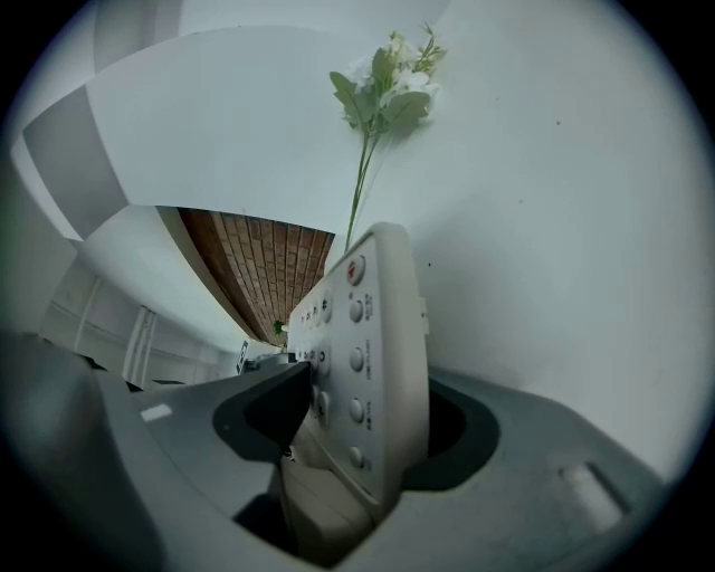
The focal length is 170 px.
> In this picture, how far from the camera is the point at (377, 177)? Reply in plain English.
I'd estimate 23.6 centimetres.
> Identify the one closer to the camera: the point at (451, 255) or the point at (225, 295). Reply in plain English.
The point at (451, 255) is closest.
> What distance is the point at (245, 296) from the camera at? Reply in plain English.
Depth: 111.7 centimetres.
